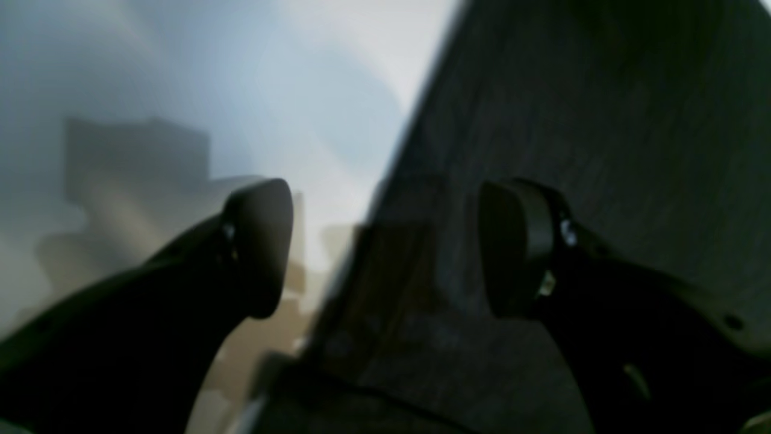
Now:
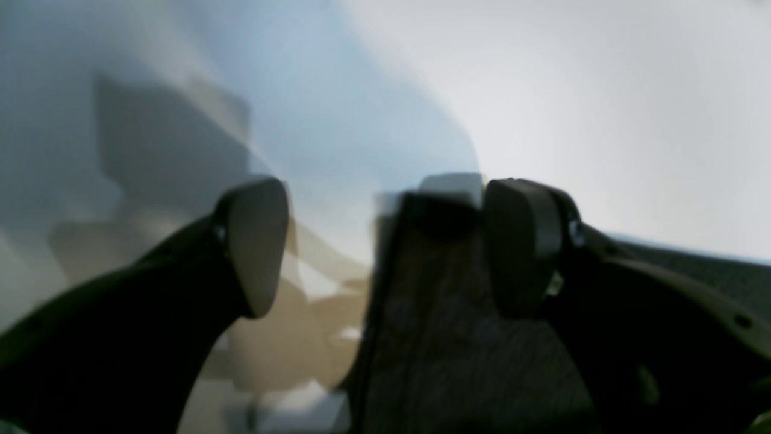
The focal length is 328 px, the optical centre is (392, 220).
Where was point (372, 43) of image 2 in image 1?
[361, 140]
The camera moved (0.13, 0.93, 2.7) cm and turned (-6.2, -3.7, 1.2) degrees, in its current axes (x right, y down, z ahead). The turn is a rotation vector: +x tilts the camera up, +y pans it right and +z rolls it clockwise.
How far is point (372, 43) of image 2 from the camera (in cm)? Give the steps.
In image 1: (361, 140)
Lens distortion: small
Corrected for the turn = (361, 140) rotated by (6.2, 3.7, -1.2) degrees = (380, 102)
Shift in y = 102 - 43 = 59 px
Pixels from centre = 102 - 220 = -118 px
Depth = (focal length * move down - pixels from centre * move ahead) / shift = (328 * 0.93 - (-118) * 2.7) / 59 = (305.04 - (-318.6)) / 59 = 623.64 / 59 = 10.6 cm
